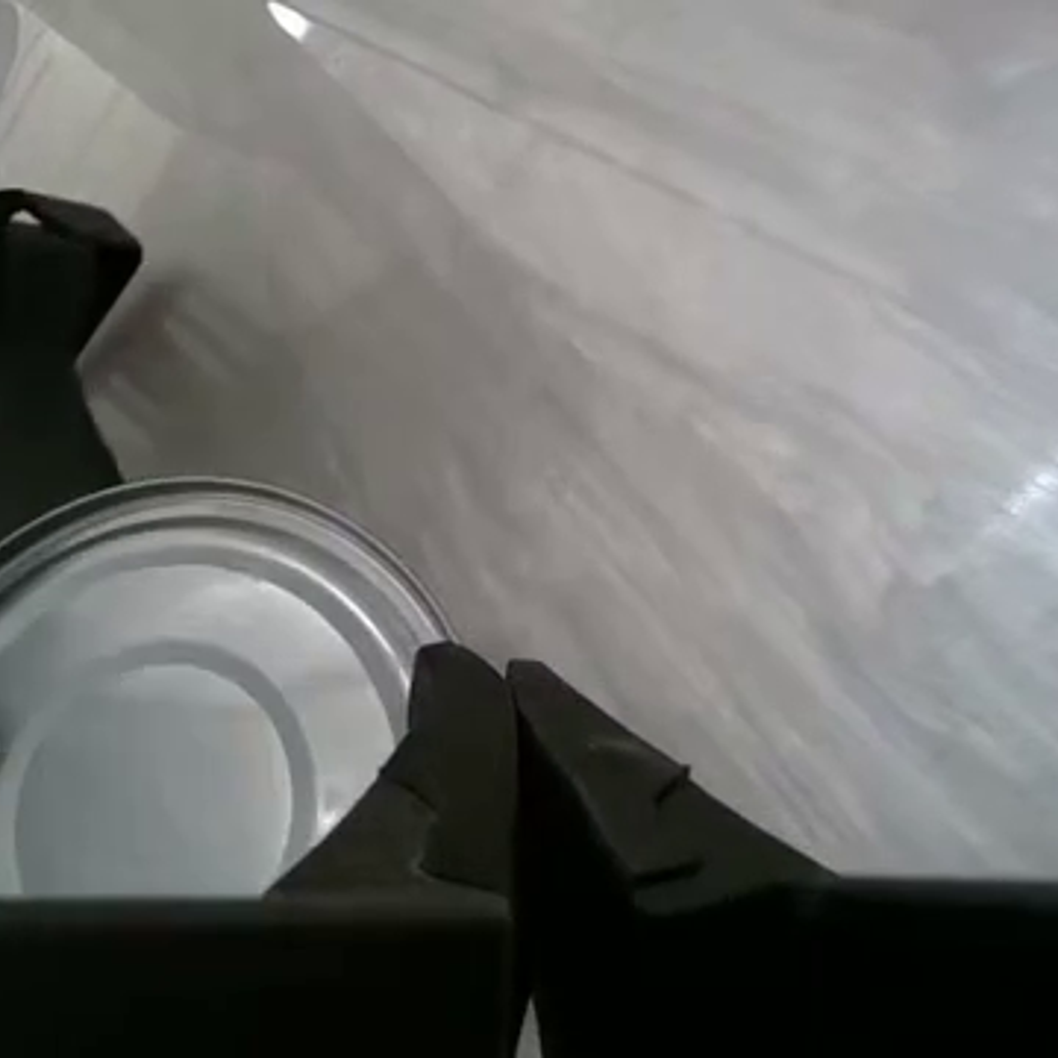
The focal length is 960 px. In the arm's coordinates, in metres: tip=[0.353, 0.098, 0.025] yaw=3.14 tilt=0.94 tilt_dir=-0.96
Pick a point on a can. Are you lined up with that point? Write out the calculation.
Can: pixel (136, 724)
Going straight down, the gripper lands at: (612, 724)
Offset right in the image ≈ -0.045 m
Offset up in the image ≈ -0.001 m
Image right, in the arm's axes = (cos(yaw), sin(yaw)) = (cos(3.14), sin(3.14)) = (-1.000, 0.002)
Image up, in the arm's axes = (-sin(yaw), cos(yaw)) = (-0.002, -1.000)
Move = offset right × image right + offset up × image up = -0.045 × (-1.000, 0.002) + (-0.001) × (-0.002, -1.000) = (0.045, 0.001) m
Target = tip + move = (0.353, 0.098) + (0.045, 0.001) = (0.398, 0.099) m
Distance to move = √(0.045² + 0.001²) = 0.045 m
Lined up (within 0.02 m)? 0.045 ≥ 0.02, so no
